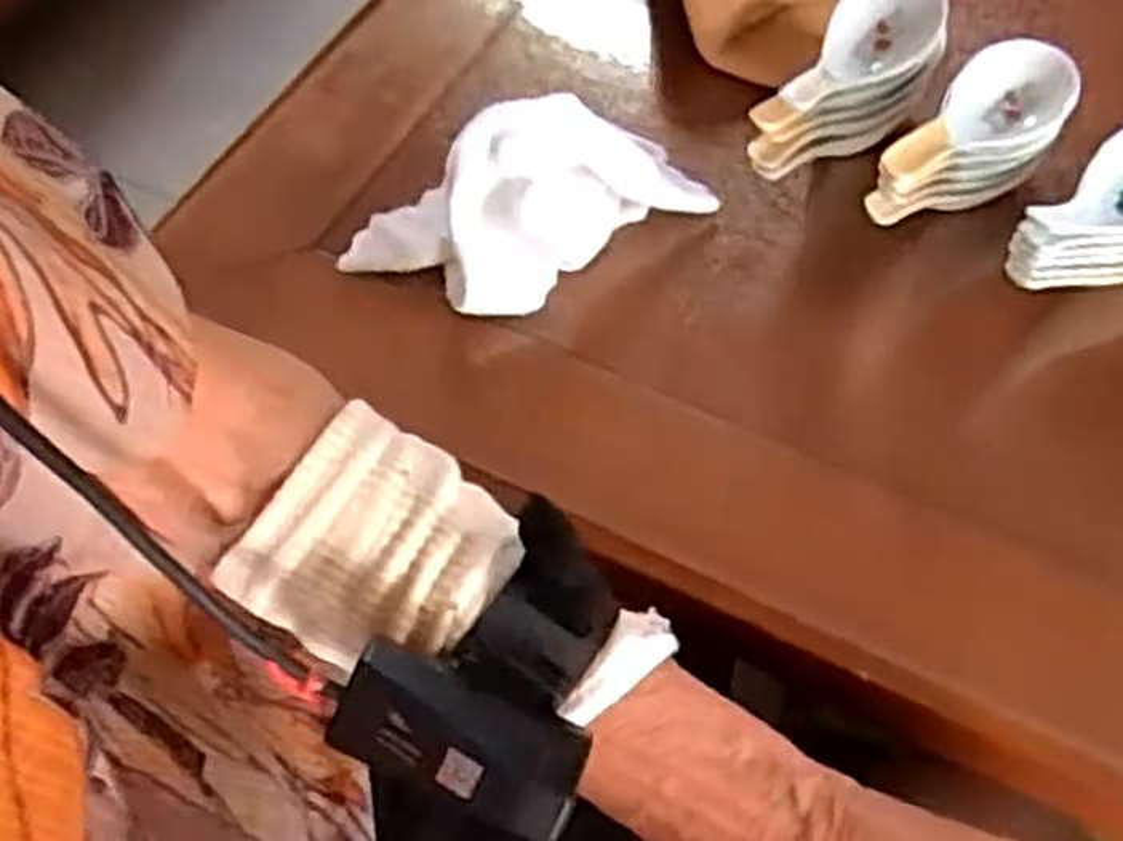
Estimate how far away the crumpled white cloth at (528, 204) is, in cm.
50.7
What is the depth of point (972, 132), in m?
0.481
